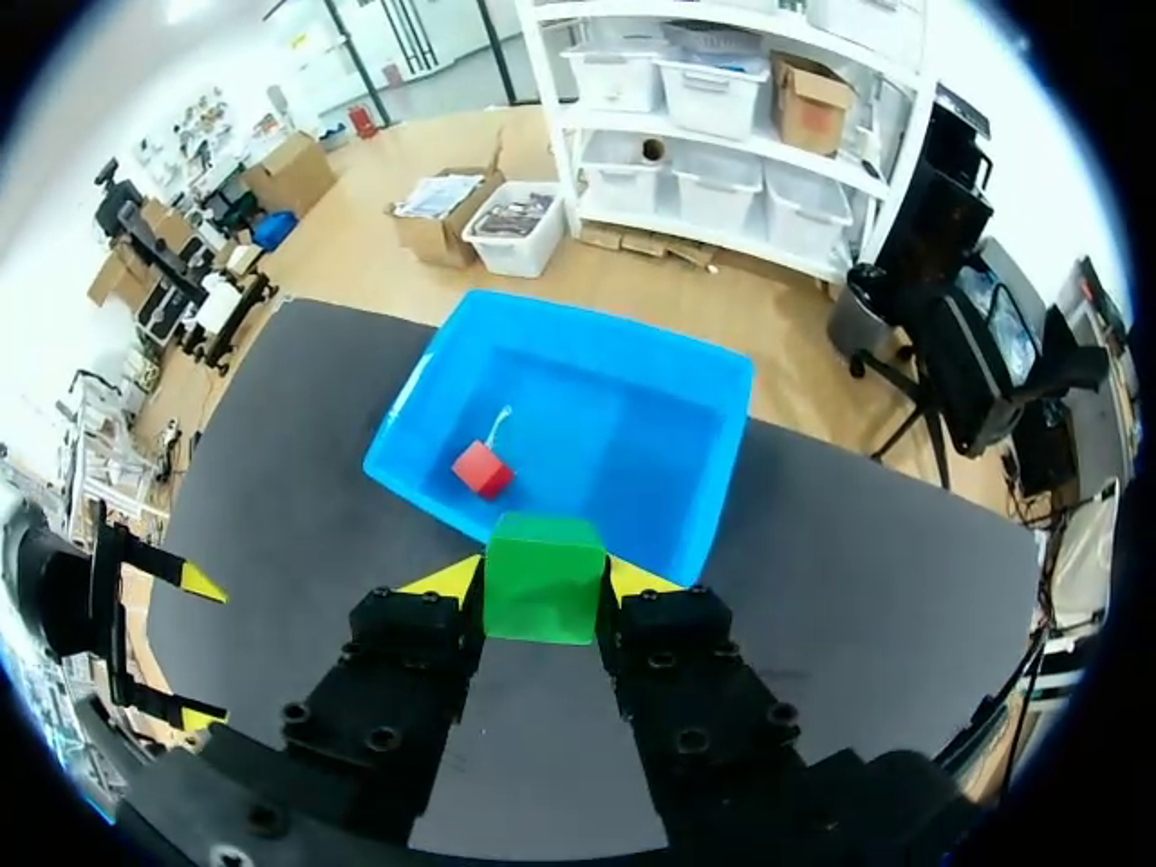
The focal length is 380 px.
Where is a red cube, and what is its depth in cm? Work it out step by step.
Pixel: (483, 470)
Endpoints: (463, 452), (502, 490)
Size in the image = √((502 − 463)² + (490 − 452)²) = 54 px
Actual size ≈ 4.0 cm
Depth = focal length × actual size / size in the image = 380 × 4.0 / 54 = 28.1 cm
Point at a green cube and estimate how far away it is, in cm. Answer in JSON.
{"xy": [544, 566], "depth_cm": 10.2}
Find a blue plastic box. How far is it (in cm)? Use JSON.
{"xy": [596, 416], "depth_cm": 30.0}
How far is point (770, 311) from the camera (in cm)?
112.5
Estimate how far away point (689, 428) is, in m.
0.280
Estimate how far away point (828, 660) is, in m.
0.185
